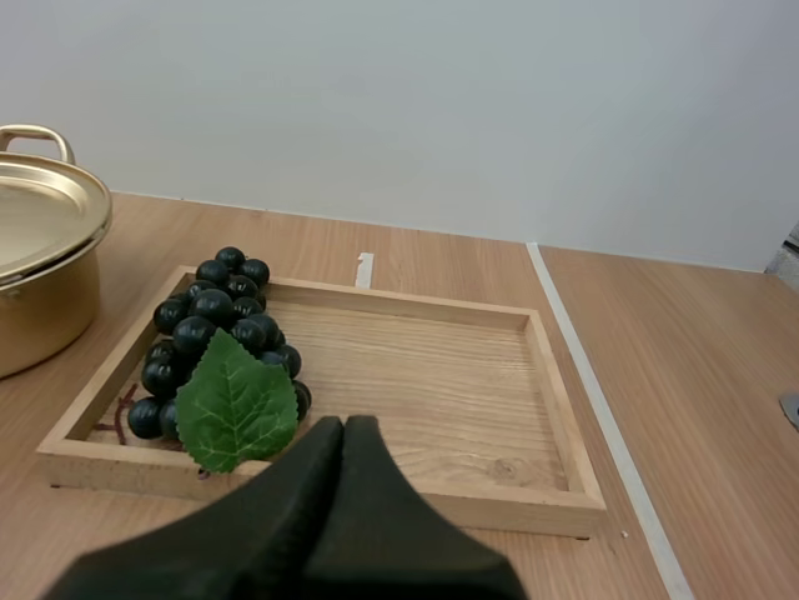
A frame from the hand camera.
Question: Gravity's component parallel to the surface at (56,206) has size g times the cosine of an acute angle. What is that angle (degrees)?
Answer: Approx. 79 deg.

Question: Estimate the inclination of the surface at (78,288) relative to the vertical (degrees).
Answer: Approx. 12 deg.

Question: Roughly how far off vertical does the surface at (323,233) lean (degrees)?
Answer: Approx. 90 deg.

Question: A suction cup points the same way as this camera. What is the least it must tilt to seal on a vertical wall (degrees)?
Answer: Approx. 35 deg.

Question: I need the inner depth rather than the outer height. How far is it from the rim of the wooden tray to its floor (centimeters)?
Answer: Approx. 1.6 centimetres.

